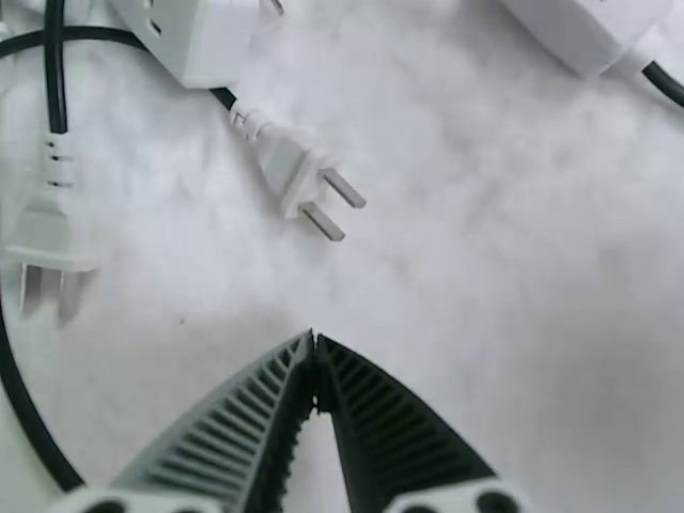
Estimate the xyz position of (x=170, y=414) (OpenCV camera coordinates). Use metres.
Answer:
(-0.045, 0.045, 0.135)

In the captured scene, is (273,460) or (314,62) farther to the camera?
(314,62)

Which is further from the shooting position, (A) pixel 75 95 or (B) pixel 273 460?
(A) pixel 75 95

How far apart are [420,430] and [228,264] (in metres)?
0.07

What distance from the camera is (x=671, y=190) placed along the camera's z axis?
0.14 metres

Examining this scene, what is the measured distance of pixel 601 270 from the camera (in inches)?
5.34

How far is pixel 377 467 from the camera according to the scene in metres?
0.09

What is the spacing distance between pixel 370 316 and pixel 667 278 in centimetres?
8.3

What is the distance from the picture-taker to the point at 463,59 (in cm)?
14.2

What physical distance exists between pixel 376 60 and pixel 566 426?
0.12m

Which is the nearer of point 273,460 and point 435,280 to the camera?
point 273,460

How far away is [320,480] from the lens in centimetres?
13.1

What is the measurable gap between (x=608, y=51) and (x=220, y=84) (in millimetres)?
106

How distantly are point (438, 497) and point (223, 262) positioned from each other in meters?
0.09

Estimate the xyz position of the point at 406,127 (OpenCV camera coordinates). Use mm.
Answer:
(22, -36, 140)

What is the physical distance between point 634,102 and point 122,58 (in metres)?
0.15

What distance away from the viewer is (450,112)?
14.0 cm

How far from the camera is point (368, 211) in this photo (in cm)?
13.8

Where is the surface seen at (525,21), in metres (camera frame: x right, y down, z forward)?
(0.055, -0.066, 0.139)

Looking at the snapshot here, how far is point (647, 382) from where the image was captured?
132 mm

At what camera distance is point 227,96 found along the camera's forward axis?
141 mm
